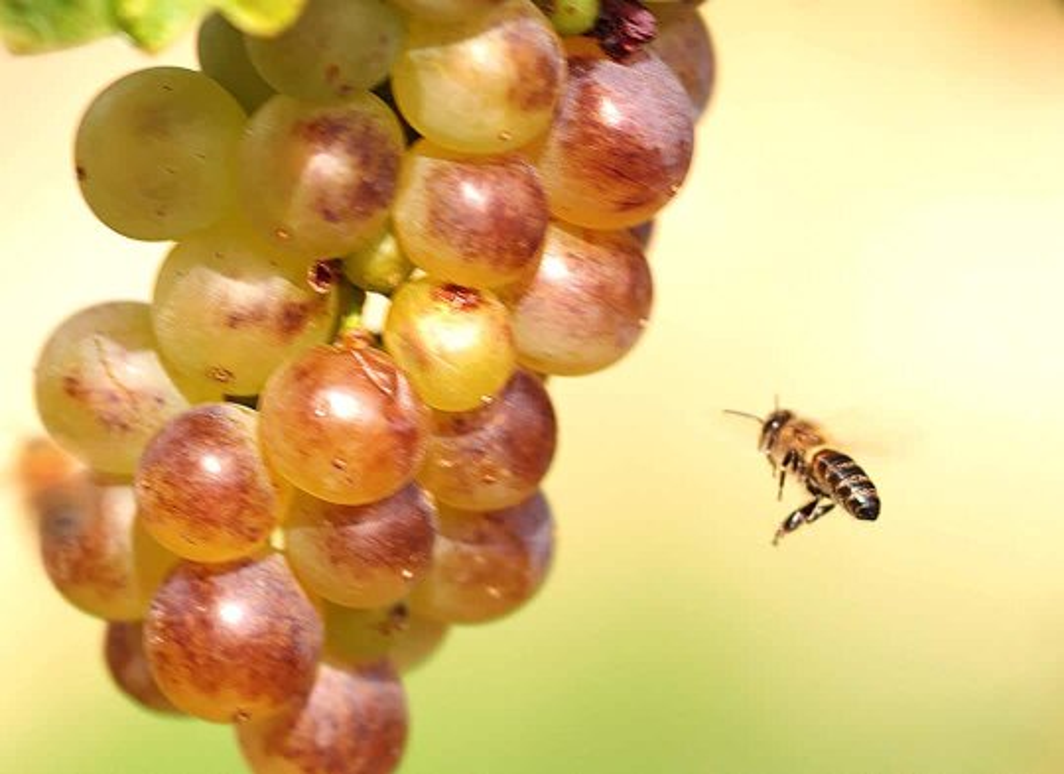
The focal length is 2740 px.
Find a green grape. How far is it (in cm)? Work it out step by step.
Pixel: (615, 140)
Edges: (596, 227), (635, 54)
Size in the image = √((635 - 596)² + (227 - 54)²) = 177 px
True size ≈ 1.3 cm
Distance = focal length · true size / size in the image = 2740 · 1.3 / 177 = 20.1 cm
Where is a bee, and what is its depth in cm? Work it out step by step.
Pixel: (812, 469)
Edges: (726, 410), (873, 520)
Size in the image = √((873 - 726)² + (520 - 410)²) = 184 px
True size ≈ 1.8 cm
Distance = focal length · true size / size in the image = 2740 · 1.8 / 184 = 26.8 cm
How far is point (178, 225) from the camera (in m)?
0.20
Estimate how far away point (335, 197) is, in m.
0.20
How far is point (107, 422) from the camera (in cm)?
21.1
